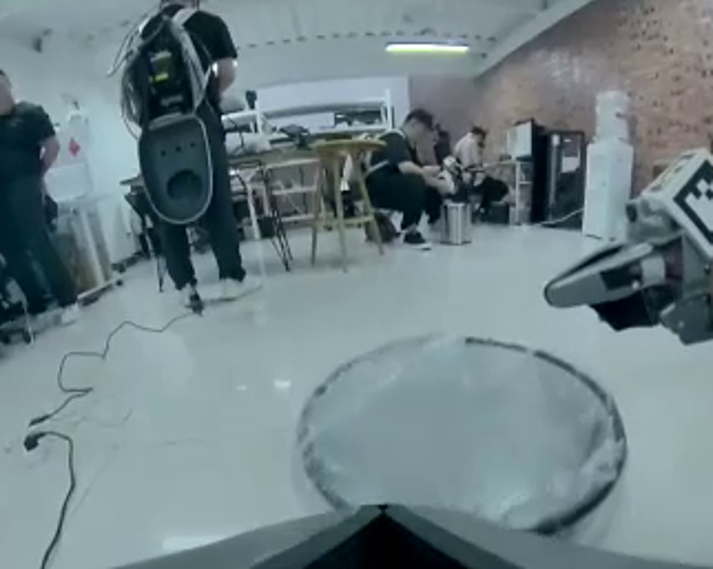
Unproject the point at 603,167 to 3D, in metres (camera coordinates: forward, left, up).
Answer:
(2.425, -2.047, 1.088)

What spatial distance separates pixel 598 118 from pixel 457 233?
5.671ft

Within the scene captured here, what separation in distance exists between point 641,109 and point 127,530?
396.1cm

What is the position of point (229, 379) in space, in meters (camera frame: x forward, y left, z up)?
(0.851, 0.346, -0.246)

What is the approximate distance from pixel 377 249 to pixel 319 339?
164.3 centimetres

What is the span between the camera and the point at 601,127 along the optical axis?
2.448m

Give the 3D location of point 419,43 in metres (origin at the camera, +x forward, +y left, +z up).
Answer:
(4.323, -0.806, 3.438)

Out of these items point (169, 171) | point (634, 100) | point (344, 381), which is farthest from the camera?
point (634, 100)

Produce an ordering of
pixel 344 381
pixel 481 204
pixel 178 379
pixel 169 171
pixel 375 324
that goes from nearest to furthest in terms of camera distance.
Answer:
pixel 344 381
pixel 178 379
pixel 375 324
pixel 169 171
pixel 481 204

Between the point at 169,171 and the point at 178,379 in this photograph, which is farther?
the point at 169,171

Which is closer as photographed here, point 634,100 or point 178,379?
point 178,379

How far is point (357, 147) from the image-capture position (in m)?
1.864

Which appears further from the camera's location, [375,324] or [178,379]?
[375,324]

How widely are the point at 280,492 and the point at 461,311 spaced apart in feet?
2.922

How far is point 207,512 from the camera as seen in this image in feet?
1.396

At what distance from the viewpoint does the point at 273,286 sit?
5.897 feet

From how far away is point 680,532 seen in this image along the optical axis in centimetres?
25.3

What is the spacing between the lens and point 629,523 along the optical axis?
29.6cm

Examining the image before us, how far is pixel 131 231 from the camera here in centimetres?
425.4

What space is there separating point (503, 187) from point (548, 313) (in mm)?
3435

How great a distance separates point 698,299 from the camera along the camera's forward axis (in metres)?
0.209

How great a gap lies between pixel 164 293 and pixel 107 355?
97.4 centimetres

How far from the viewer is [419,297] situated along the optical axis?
4.423ft
